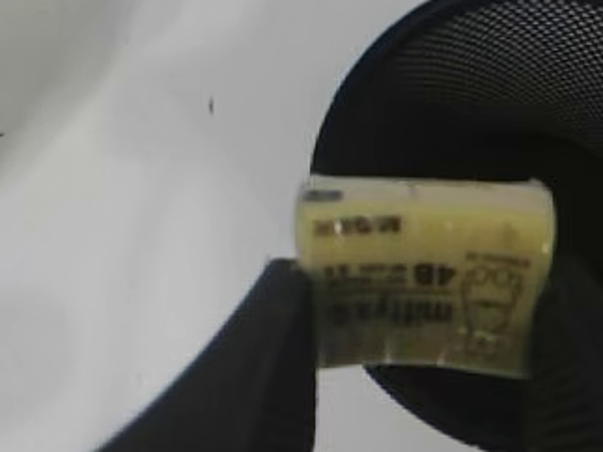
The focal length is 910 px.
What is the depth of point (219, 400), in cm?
8.3
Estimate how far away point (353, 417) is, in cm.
24.0
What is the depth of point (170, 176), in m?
0.264
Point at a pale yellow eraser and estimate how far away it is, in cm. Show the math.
Location: (428, 269)
Edge pixels: (309, 272), (544, 280)
Span in the image = √((544 − 309)² + (280 − 272)²) = 235 px
Physical span ≈ 2.9 cm
Distance = focal length × physical span / span in the image = 910 × 2.9 / 235 = 11.2 cm
